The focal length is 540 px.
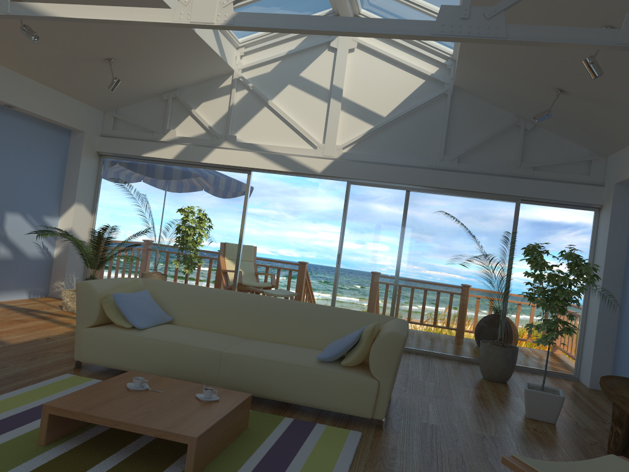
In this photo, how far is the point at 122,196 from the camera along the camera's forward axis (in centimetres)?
745

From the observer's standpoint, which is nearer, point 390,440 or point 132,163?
point 390,440

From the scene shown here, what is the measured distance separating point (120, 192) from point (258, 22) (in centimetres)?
517

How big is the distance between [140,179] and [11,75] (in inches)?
80.5

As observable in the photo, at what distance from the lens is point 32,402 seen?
125 inches

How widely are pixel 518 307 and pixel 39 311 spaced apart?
543 cm

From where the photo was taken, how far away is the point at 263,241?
13.4m

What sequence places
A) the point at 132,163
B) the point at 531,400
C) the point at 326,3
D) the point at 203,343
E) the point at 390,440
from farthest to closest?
the point at 132,163 > the point at 326,3 > the point at 531,400 > the point at 203,343 > the point at 390,440

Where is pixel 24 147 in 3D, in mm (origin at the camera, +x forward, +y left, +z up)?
(6401, 3403, 1043)

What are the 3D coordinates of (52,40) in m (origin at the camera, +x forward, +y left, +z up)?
(5.43, 2.61, 1.94)

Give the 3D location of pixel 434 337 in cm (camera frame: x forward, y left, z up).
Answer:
(650, -143, -121)

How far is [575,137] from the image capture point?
6.12m

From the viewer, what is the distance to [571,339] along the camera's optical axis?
20.5ft

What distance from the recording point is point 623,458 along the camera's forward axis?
229 centimetres

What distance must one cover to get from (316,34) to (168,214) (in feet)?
16.2

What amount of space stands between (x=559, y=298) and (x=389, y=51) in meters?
3.90

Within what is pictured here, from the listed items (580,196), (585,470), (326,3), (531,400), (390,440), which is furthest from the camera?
(326,3)

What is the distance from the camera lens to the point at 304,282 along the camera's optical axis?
897 cm

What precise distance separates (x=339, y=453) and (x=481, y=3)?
3523mm

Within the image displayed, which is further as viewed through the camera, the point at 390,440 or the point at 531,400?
the point at 531,400

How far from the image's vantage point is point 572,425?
4.25m

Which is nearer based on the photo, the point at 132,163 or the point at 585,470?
the point at 585,470

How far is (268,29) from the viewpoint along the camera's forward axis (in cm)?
287
